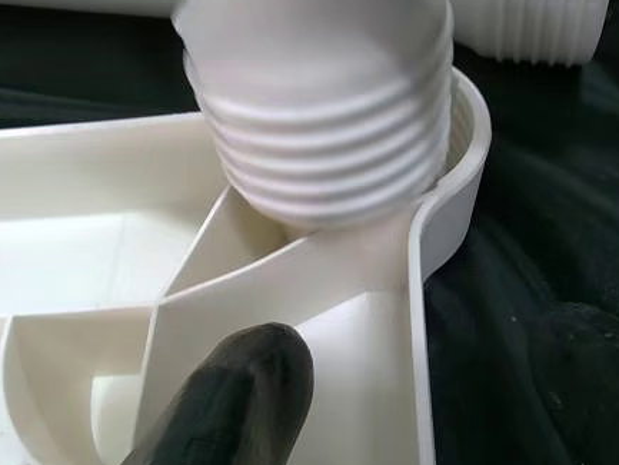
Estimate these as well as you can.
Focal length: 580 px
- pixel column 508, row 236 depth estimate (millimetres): 157
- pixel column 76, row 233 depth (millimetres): 188
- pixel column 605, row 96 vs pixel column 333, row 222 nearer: pixel column 333, row 222
